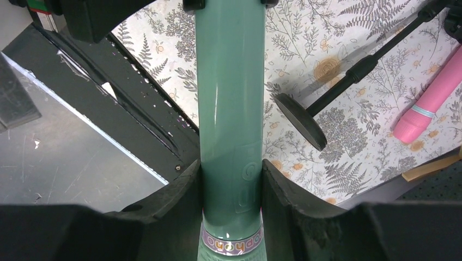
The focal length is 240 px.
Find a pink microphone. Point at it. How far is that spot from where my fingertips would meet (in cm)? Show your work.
Where the fingertips would meet: pixel (231, 162), depth ~ 14.9 cm
Pink microphone: pixel (430, 106), depth ~ 41.5 cm
Ahead = object depth - fingertip depth = 41.5 - 14.9 = 26.6 cm
Right of the fingertips ~ 35.3 cm
Down from the fingertips ~ -6.6 cm
Distance = sqrt(ahead**2 + right**2 + down**2) = sqrt(26.6**2 + 35.3**2 + (-6.6)**2) = 44.7 cm
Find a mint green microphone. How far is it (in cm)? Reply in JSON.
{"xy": [231, 98], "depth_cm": 10.6}
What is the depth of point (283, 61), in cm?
36.8
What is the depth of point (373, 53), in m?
0.380
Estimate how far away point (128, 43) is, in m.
0.322
